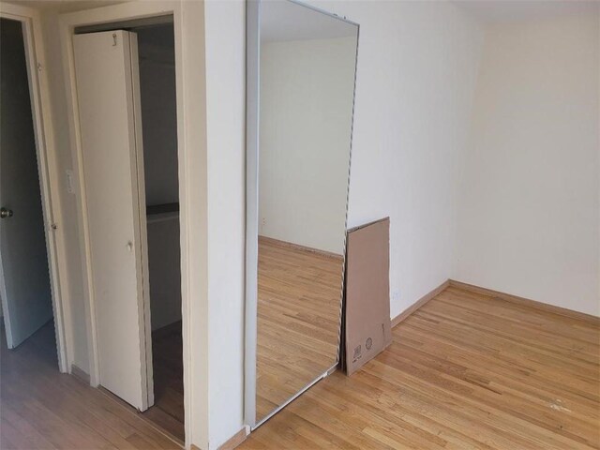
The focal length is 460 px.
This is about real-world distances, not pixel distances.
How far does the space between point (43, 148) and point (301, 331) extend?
1.75m

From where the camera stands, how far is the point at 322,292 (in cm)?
280

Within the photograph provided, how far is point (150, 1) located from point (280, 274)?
1.41m

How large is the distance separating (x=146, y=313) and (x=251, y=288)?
0.63 metres

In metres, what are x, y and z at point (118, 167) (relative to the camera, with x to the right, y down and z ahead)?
(-0.86, -0.27, 2.18)

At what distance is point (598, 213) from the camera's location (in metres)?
3.72

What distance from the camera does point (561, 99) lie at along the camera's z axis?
3.74 m

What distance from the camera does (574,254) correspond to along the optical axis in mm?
3869

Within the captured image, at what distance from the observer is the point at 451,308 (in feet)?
13.1

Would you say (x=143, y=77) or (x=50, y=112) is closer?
(x=50, y=112)

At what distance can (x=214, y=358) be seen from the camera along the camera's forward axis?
203cm

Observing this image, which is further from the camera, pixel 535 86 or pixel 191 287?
pixel 535 86

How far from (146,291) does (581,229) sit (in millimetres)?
3448

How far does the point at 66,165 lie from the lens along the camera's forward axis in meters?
2.46

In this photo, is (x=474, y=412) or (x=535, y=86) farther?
(x=535, y=86)

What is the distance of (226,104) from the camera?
6.04 feet

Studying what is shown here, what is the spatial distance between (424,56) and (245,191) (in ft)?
6.37

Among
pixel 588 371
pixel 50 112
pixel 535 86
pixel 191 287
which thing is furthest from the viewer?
pixel 535 86

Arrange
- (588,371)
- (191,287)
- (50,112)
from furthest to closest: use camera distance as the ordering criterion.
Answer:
1. (588,371)
2. (50,112)
3. (191,287)

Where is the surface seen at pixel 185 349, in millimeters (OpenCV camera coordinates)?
(-516, 558, 2070)

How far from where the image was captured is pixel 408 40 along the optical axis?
2.99 metres

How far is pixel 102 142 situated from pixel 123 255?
1.83ft

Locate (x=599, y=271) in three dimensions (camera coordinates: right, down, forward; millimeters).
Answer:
(2454, 380, 3777)
